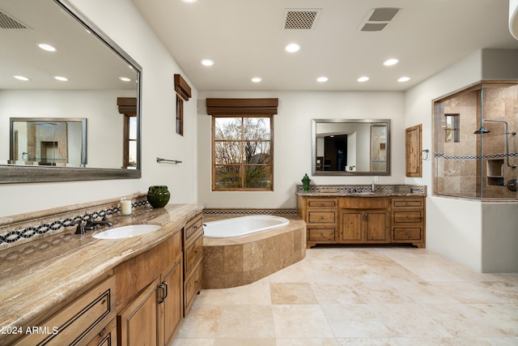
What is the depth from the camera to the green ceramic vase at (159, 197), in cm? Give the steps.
Opposite edges: (146, 196), (170, 196)
True span parallel to the image plane ~ 21.5 cm
Span in pixels = 170 - 146 = 24 px
Focal length ~ 250 px
Depth = focal length * true span / span in pixels = 250 * 21.5 / 24 = 224.0 cm
